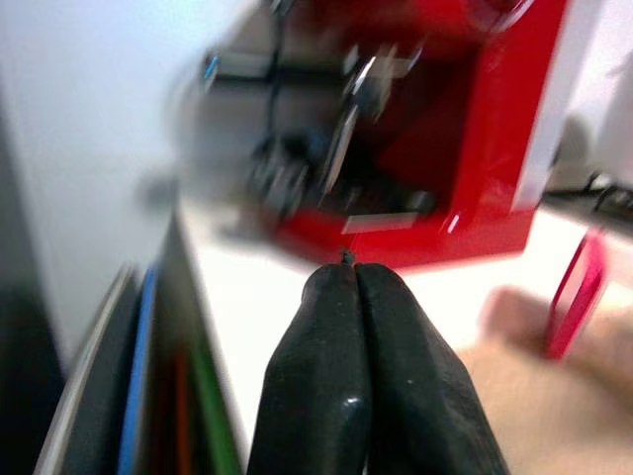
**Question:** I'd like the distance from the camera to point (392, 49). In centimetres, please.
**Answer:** 31.2

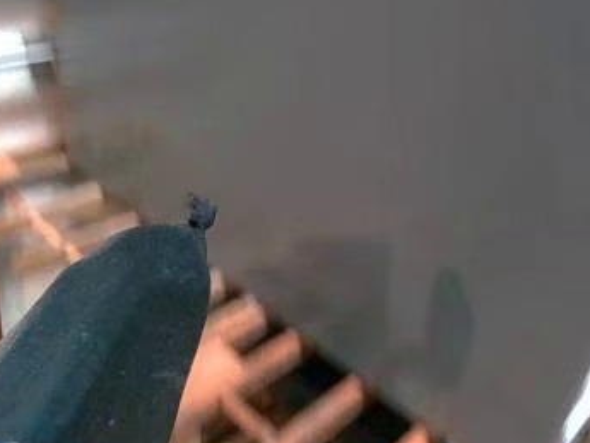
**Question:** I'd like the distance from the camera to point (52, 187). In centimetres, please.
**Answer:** 54.2

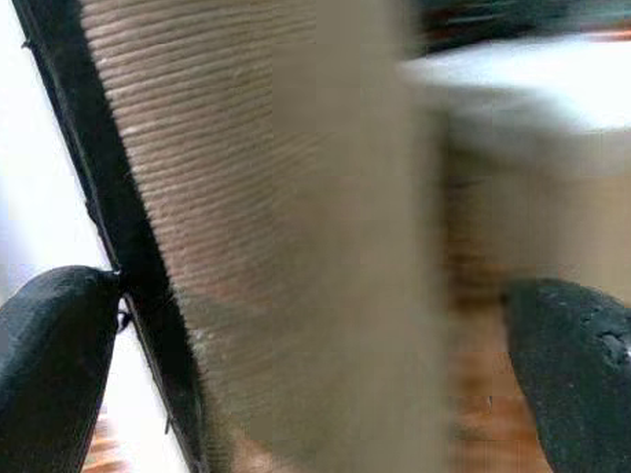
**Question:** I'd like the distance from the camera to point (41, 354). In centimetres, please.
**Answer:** 6.7

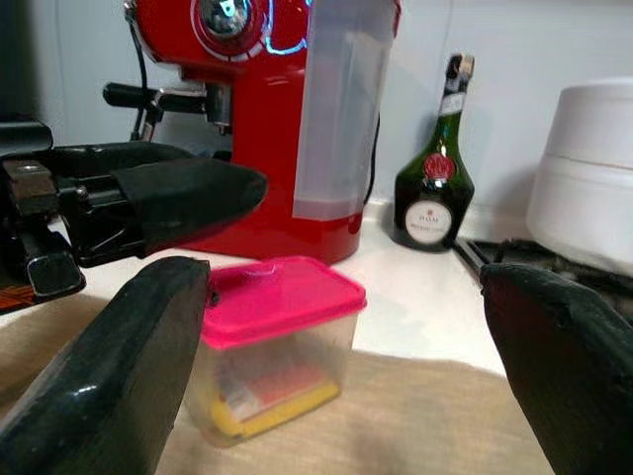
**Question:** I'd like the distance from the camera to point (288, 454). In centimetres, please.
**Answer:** 18.7

